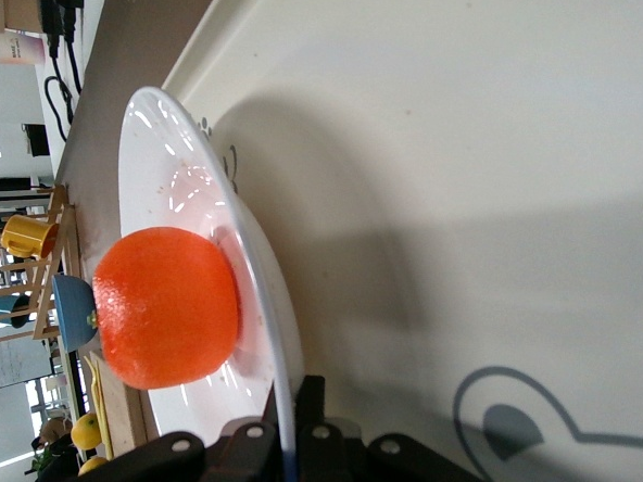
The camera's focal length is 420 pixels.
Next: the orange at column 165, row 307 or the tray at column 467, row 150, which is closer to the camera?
tray
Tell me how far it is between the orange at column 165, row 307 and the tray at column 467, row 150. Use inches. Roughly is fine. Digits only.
5
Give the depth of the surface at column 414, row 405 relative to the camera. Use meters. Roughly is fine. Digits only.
0.13
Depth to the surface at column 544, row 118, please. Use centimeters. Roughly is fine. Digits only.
9
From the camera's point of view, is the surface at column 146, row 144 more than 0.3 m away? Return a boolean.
false
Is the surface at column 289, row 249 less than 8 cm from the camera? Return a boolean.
false
